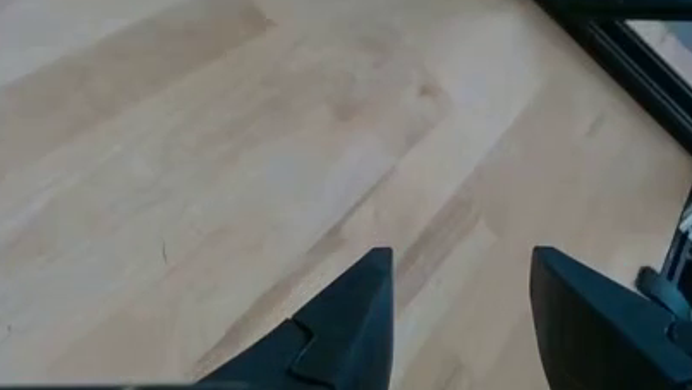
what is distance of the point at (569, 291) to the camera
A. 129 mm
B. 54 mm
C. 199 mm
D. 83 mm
D.
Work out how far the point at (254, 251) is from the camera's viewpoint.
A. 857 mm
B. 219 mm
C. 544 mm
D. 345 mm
D.
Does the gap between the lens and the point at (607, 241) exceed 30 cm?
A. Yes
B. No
A.
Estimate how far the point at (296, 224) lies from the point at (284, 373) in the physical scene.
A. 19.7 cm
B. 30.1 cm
B.
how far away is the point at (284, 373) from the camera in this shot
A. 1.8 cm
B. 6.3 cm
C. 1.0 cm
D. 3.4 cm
B.
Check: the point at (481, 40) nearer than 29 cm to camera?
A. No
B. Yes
A.
